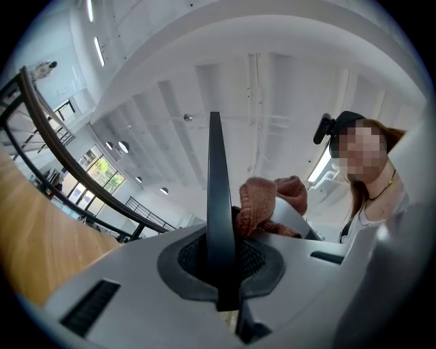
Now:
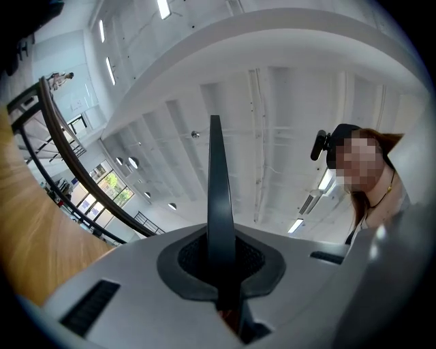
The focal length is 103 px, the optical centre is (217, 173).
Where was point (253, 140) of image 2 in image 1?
[247, 126]
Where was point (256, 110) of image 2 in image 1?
[253, 96]
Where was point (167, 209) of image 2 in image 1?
[159, 194]
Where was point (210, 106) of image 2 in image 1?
[205, 89]
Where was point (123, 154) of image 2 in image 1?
[113, 138]
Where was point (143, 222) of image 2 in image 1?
[135, 207]
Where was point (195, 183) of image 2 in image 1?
[187, 168]
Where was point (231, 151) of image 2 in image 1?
[225, 137]
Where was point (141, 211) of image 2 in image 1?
[133, 196]
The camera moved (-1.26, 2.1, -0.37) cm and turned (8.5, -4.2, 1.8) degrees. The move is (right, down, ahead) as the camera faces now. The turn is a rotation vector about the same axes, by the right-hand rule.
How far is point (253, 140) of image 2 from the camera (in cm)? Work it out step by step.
Match in image 1: (247, 126)
Lens distortion: small
Corrected for the turn = (247, 126) rotated by (-8.5, 4.2, -1.8) degrees = (252, 142)
Shift in y = 142 − 140 = 2 px, too small to triangulate
Estimated depth ≈ 252.6 cm
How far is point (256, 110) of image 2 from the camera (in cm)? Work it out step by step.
Match in image 1: (253, 96)
Lens distortion: too large to triangulate
Estimated depth ≈ 199.2 cm
